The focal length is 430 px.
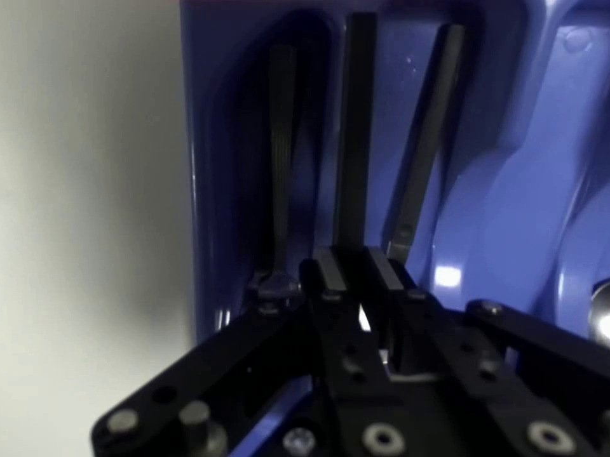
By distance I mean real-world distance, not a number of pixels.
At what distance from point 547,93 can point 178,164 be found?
7.94 inches

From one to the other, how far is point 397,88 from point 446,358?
0.551 feet

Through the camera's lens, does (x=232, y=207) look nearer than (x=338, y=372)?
No

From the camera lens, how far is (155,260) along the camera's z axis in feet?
0.94

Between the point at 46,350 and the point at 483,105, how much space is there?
0.35m

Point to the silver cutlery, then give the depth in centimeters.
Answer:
[359,127], 16.0 centimeters

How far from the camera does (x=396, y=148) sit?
0.794ft

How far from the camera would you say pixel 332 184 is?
0.25 meters

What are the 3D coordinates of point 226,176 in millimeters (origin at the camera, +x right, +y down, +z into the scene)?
(-41, -28, 225)

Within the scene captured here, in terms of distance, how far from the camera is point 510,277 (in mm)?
274

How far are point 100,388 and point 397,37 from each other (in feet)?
1.09

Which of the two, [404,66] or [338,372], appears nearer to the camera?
[338,372]

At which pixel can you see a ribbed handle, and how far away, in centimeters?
(281, 146), 23.7 centimeters

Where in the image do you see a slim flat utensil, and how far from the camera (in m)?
[430, 140], 0.237 m

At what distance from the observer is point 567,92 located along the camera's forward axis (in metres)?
0.23

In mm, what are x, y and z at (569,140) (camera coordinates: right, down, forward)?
(138, -46, 243)

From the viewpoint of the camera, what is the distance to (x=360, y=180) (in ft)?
0.54

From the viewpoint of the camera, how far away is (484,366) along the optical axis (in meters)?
0.09

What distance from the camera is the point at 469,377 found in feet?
0.29

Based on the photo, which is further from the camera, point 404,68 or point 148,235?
point 148,235
